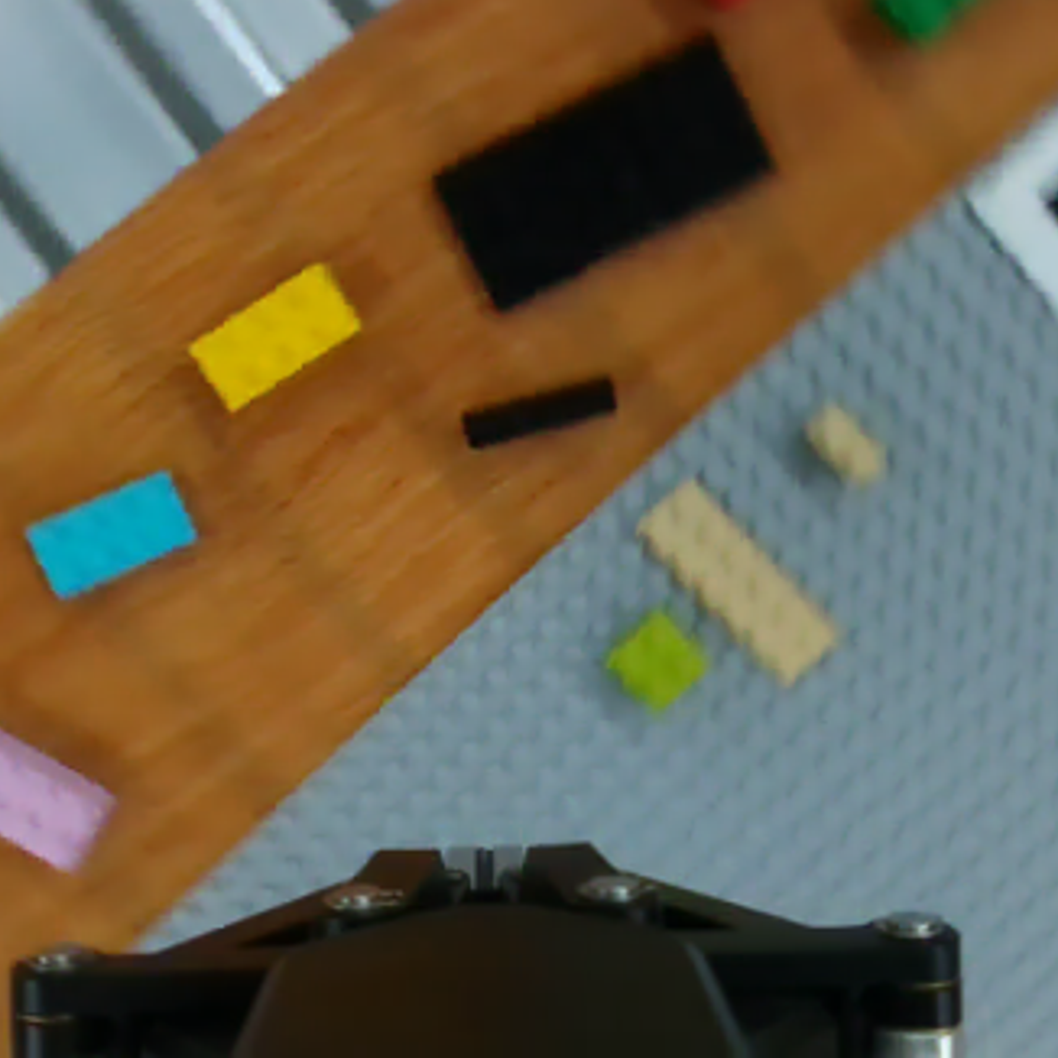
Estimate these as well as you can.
### With y measured upward from the image's bottom edge, is the y of the black block near (637, 154) less than the y of the green Lego block near (660, 663)?
no

### With a close-up lens at one fixed working distance, which of the green Lego block near (660, 663) or the black block near (637, 154) would take more scanning to image completely?
the black block

